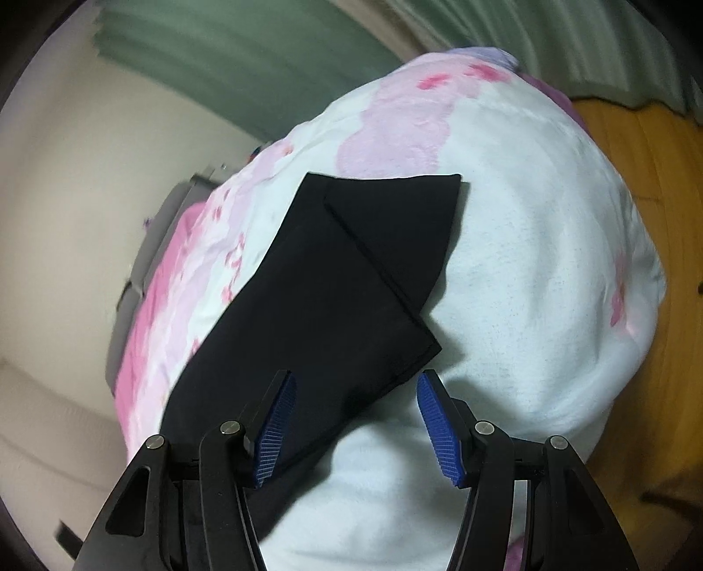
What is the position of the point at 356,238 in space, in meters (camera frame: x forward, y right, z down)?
(0.188, 0.003, -0.046)

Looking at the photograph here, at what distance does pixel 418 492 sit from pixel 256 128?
222.9 centimetres

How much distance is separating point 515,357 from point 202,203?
1.60 metres

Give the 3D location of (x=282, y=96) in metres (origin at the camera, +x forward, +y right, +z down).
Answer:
(1.271, -0.437, -1.270)

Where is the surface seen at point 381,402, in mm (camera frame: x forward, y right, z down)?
(142, 15, 55)

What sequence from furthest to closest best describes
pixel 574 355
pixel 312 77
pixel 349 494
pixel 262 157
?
1. pixel 312 77
2. pixel 262 157
3. pixel 349 494
4. pixel 574 355

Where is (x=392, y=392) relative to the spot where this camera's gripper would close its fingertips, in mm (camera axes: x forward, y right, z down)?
(12, 20, 12)

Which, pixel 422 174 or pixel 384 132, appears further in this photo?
pixel 384 132

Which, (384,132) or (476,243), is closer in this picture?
(476,243)

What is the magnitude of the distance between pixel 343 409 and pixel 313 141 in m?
0.32

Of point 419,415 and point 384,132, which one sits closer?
point 419,415

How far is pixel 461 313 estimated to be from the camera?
136 mm

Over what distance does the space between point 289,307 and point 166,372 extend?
0.47m

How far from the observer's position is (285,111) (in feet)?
4.61

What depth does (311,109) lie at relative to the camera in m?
1.33

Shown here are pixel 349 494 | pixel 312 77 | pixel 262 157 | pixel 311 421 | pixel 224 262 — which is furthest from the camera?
pixel 312 77

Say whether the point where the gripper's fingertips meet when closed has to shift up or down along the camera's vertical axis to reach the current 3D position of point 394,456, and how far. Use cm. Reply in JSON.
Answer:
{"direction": "down", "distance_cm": 4.0}

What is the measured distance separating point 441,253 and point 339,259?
0.07 metres

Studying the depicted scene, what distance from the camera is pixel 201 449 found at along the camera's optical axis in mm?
63

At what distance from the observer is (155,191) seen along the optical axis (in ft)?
5.35

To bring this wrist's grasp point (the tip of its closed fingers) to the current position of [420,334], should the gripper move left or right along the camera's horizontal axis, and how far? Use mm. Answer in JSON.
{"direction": "right", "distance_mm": 33}

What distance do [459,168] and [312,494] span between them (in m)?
0.23

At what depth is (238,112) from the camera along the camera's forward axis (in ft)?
4.92

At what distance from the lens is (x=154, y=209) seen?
1664mm

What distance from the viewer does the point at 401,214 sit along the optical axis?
0.560 ft

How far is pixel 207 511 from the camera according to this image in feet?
0.14

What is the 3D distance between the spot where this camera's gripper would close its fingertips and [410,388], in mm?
31
